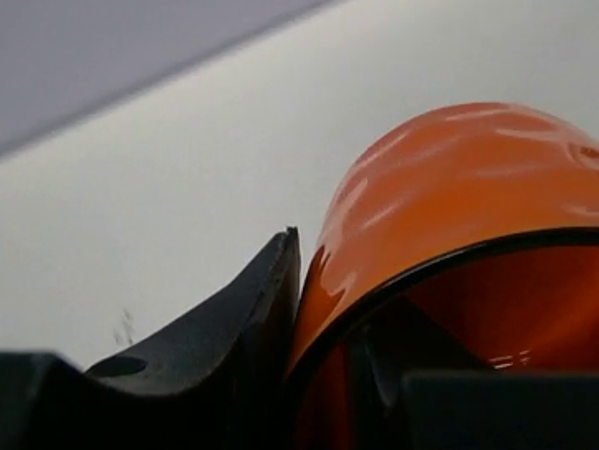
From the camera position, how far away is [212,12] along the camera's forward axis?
46.8 centimetres

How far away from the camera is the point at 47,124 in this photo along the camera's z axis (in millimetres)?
514

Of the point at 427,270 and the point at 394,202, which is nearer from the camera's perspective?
the point at 427,270

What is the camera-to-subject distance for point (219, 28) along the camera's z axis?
488 mm

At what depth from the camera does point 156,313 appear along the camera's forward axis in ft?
1.553

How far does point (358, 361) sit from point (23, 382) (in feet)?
0.166

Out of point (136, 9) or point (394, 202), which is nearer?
point (394, 202)

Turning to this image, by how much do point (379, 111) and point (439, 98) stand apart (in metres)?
0.046

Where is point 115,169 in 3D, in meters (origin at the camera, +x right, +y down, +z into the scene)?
(-0.142, -0.043, 0.509)

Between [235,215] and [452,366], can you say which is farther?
[235,215]

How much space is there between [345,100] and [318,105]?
0.068ft

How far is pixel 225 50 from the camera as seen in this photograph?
0.517 meters

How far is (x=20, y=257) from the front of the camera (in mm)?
504

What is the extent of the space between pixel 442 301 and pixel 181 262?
35.6 cm

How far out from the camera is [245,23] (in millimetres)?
496

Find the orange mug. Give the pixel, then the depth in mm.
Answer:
[513,202], 94 mm

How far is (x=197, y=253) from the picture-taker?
1.572ft

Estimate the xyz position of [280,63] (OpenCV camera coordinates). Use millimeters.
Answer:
(-15, -128, 508)
